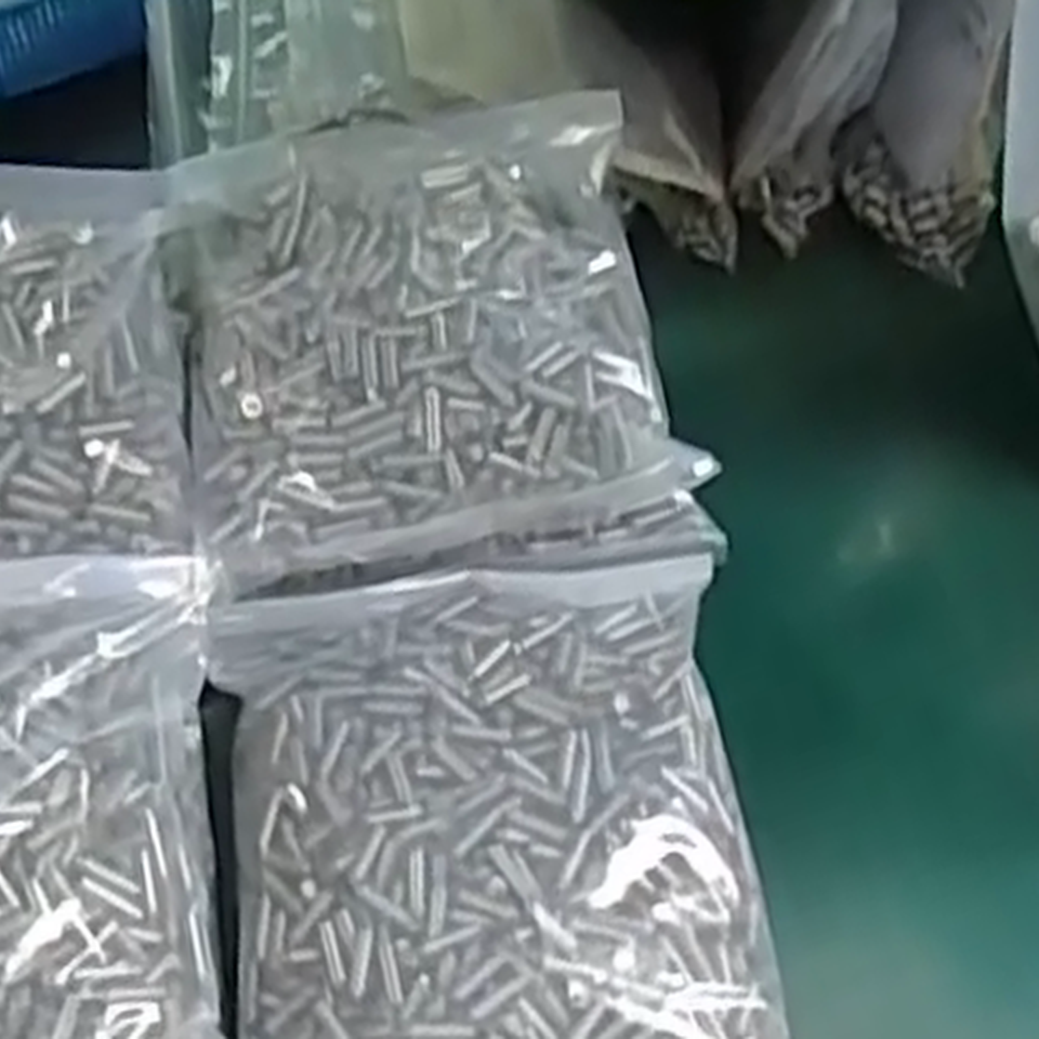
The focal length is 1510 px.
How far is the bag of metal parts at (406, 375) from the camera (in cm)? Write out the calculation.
Edge pixels: (197, 529), (711, 457)
Actual span ≈ 19.7 cm
Apparent span = √((711 − 197)² + (529 − 457)²) = 519 px
Distance from the camera = focal length × actual span ÷ apparent span = 1510 × 19.7 ÷ 519 = 57.3 cm
